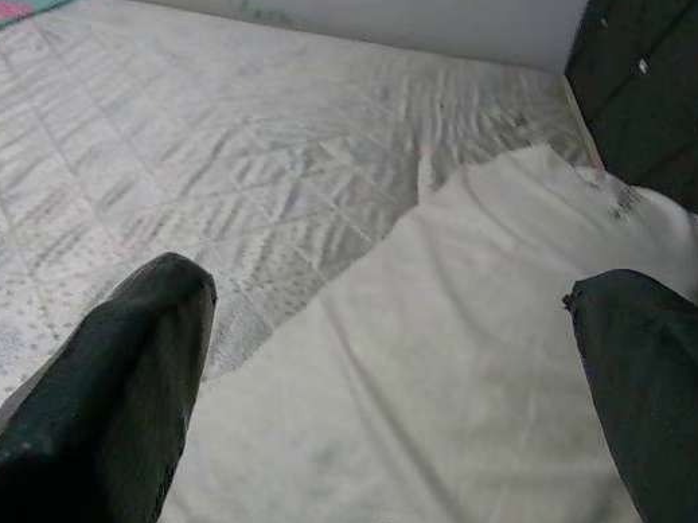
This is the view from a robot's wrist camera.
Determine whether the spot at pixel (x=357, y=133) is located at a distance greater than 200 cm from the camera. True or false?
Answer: false
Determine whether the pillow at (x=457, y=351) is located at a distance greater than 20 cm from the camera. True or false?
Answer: true
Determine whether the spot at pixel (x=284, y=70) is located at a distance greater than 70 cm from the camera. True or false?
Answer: true
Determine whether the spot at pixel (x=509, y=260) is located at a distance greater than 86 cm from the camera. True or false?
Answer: false
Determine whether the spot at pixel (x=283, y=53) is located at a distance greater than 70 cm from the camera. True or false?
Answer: true
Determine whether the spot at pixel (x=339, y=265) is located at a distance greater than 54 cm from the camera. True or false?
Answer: true
